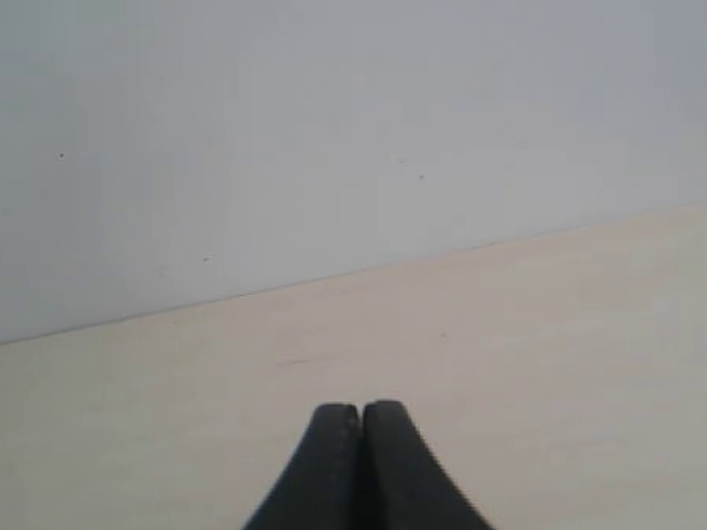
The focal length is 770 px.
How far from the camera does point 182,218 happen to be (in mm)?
641

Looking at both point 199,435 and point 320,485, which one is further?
point 199,435

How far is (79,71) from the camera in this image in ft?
1.871

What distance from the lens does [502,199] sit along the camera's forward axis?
656mm

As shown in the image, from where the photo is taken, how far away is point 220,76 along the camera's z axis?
0.580m

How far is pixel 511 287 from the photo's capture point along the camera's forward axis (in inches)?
24.07

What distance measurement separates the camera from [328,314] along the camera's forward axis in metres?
0.630

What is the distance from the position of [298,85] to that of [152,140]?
12.3cm

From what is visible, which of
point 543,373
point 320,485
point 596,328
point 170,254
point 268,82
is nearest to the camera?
point 320,485

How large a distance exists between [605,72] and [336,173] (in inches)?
8.89

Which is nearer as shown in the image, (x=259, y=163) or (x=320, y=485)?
(x=320, y=485)

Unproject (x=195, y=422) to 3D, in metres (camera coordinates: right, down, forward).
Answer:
(-0.108, 0.107, 0.530)

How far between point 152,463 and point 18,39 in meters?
0.314

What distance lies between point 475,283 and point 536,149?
121mm

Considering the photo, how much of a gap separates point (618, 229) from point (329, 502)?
2.060 feet

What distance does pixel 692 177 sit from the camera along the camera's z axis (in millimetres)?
661

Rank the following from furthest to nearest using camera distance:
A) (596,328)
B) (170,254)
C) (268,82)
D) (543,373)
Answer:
(170,254)
(268,82)
(596,328)
(543,373)

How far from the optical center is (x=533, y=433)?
1.488 feet

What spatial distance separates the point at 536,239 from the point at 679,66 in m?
0.179

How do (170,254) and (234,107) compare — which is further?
(170,254)

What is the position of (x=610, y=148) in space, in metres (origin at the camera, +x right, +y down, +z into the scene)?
(0.212, -0.097, 0.639)

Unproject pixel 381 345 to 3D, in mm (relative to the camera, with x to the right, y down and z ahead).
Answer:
(21, 60, 572)

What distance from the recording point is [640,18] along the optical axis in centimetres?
58.4
